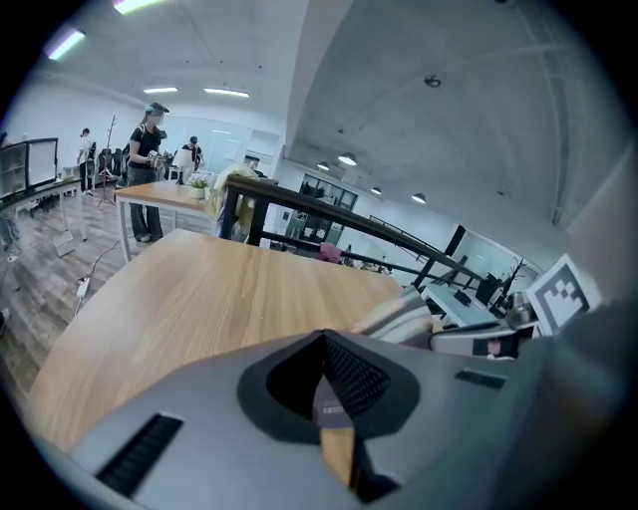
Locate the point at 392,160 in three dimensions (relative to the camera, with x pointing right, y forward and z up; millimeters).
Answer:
(2410, 4162, 3112)

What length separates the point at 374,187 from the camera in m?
6.060

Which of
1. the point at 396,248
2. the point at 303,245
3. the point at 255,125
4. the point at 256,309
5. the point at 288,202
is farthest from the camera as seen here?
the point at 396,248

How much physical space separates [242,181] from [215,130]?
524.1 cm

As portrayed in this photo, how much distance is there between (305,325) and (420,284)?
1.311m

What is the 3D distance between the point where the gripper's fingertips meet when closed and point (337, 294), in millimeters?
430

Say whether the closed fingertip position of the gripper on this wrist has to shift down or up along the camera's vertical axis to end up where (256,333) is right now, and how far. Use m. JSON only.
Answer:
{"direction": "down", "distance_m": 0.112}

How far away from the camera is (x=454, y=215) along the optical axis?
171.95 inches

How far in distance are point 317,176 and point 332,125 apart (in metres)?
2.648

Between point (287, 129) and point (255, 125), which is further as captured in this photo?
point (255, 125)

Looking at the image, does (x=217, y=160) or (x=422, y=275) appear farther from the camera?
(x=217, y=160)

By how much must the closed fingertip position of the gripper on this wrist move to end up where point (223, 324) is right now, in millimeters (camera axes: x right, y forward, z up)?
(-207, 158, -91)

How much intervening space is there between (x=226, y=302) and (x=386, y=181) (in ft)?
22.546

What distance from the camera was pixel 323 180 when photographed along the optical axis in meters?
6.221

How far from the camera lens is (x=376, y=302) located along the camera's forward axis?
1.858 feet

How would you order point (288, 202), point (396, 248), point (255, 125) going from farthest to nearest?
point (396, 248) → point (255, 125) → point (288, 202)

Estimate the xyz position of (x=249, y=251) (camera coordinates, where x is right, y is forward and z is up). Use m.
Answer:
(-0.274, 0.565, 0.015)

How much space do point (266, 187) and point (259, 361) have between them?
68.6 cm

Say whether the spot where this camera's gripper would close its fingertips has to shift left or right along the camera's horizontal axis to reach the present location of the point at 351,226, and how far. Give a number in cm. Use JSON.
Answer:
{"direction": "right", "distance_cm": 17.1}

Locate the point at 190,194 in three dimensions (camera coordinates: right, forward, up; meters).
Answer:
(-0.977, 0.896, 0.465)

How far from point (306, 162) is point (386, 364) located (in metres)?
6.939

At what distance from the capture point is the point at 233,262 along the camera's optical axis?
1.519 ft

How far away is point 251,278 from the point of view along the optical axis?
43.2 cm

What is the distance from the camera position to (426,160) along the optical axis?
3307mm

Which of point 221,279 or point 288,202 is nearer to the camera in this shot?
point 221,279

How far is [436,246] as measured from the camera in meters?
4.770

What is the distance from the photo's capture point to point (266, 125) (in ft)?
11.980
